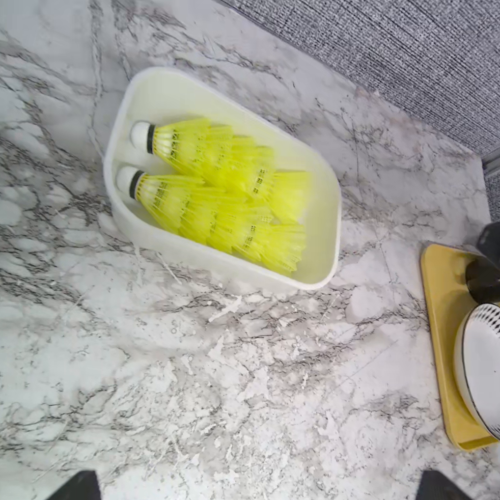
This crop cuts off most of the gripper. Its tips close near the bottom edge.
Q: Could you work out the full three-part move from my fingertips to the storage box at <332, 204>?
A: 3.7 inches to the right, 0.4 inches up, 12.6 inches forward
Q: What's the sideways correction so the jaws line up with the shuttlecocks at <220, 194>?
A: 1.2 inches to the left
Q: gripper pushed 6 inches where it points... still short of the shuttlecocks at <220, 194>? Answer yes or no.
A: yes
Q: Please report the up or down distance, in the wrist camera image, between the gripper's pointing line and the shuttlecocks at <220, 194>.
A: 1.1 inches up
